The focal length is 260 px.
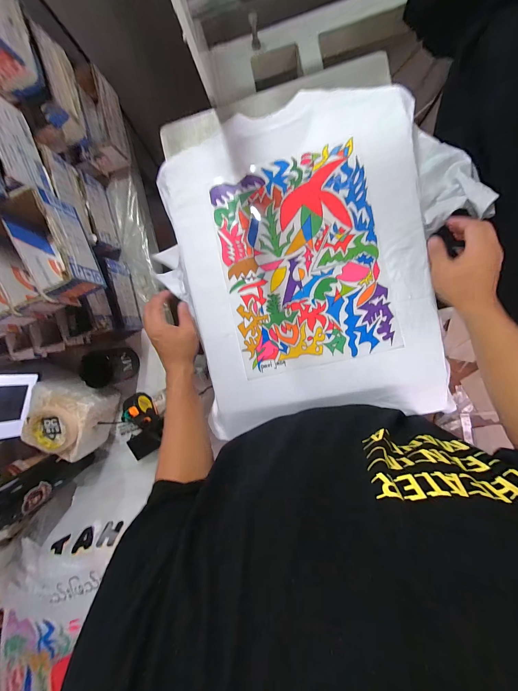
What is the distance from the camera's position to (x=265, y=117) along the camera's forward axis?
0.43 meters

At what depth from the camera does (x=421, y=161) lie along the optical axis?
0.45 m

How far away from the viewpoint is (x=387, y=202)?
42.1cm

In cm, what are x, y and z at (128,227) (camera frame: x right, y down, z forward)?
(-30.4, -27.4, 61.0)

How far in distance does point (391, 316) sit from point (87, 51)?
77.4 centimetres

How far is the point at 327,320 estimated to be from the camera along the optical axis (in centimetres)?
45.1

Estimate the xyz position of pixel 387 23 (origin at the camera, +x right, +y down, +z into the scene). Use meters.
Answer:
(0.245, -0.616, 0.500)

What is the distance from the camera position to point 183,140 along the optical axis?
469 millimetres

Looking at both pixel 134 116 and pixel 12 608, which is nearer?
pixel 12 608

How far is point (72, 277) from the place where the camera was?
0.39 metres

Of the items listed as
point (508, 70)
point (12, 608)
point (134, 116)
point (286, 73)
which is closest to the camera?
point (508, 70)

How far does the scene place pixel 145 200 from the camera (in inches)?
24.58

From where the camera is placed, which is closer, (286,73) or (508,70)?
(508,70)

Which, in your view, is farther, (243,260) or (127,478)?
(127,478)

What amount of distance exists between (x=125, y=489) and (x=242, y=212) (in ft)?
2.09

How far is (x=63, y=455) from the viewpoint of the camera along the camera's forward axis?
54.6cm

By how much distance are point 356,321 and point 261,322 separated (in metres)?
0.16

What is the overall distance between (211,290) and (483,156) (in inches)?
19.91

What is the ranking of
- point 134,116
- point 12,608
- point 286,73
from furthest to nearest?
1. point 134,116
2. point 286,73
3. point 12,608

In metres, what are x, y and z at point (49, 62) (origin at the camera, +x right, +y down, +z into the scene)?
(-0.359, -0.484, 0.447)

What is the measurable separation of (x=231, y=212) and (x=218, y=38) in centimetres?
40.0

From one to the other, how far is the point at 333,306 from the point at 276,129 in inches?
11.95

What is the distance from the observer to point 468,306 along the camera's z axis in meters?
0.36
